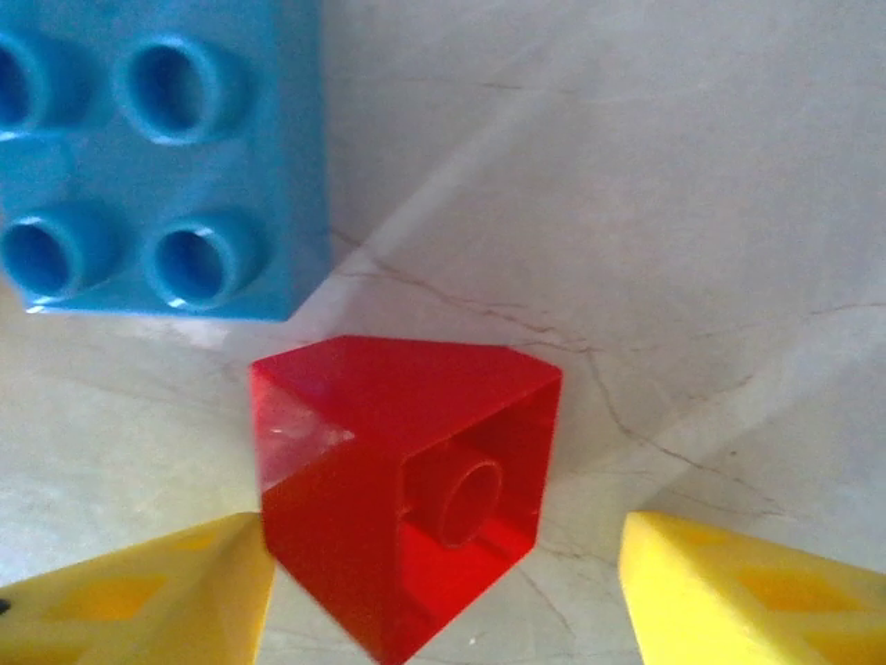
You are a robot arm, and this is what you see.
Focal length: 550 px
### In a mirror-image copy of the picture, is the blue lego at <166, 153> farther right than the red lego at <402, 485>?
yes

### Suppose the camera were aimed squarely at the red lego at <402, 485>. Which way, left or right, should it pan to center the blue lego at <166, 153>?
left

